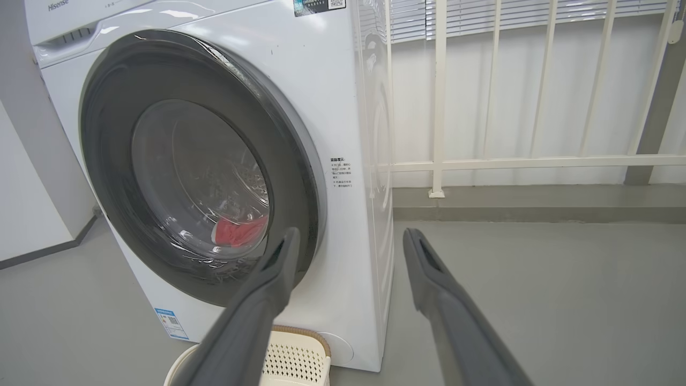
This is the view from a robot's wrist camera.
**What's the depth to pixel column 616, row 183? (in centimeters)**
Approximately 125.9 centimeters.

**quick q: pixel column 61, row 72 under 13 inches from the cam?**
No.

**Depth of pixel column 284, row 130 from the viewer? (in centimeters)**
Approximately 34.4 centimeters.

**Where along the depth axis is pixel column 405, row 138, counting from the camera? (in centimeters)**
Approximately 138.2 centimeters.

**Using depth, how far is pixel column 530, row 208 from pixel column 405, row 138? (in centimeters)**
Approximately 66.9 centimeters.

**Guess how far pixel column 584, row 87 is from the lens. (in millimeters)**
Approximately 1094 millimeters.

